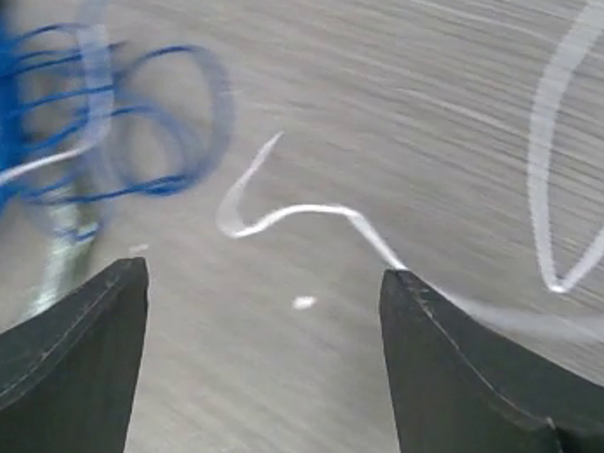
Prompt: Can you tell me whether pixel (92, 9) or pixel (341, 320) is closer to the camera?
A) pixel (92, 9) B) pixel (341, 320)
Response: B

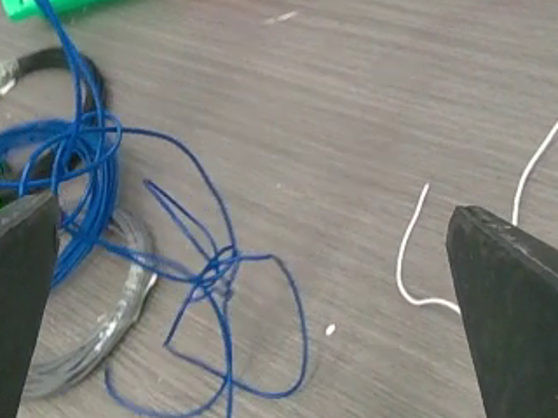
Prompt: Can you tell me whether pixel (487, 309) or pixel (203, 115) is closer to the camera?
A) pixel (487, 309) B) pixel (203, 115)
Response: A

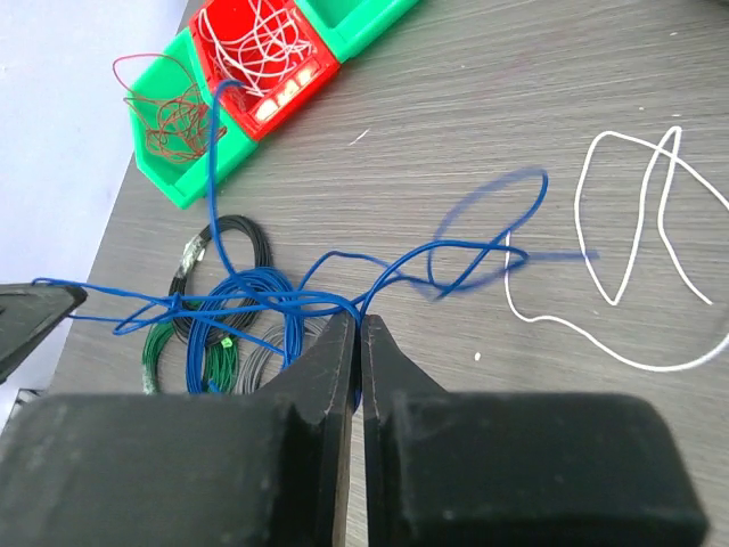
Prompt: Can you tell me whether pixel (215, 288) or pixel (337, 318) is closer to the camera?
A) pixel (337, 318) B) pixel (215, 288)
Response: A

